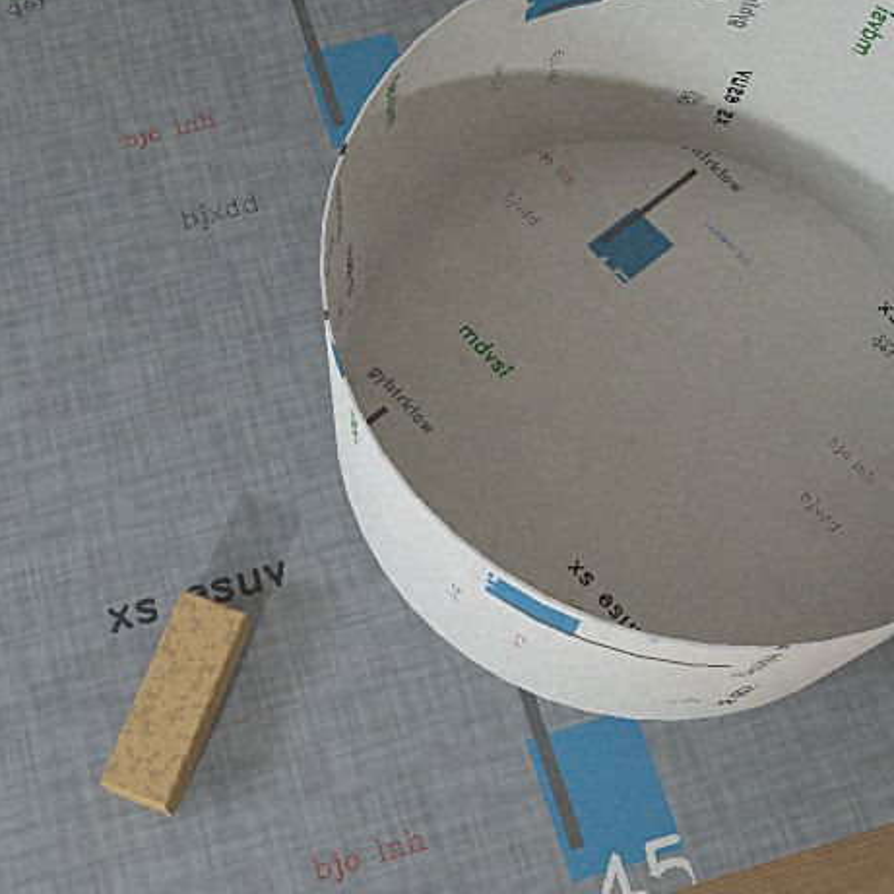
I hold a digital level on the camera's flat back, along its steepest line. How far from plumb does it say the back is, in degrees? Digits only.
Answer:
70
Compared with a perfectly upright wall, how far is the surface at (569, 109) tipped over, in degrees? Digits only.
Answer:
1
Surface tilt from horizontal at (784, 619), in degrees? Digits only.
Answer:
0
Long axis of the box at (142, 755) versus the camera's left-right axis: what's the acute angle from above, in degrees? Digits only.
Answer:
71
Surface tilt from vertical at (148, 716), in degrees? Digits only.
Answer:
90
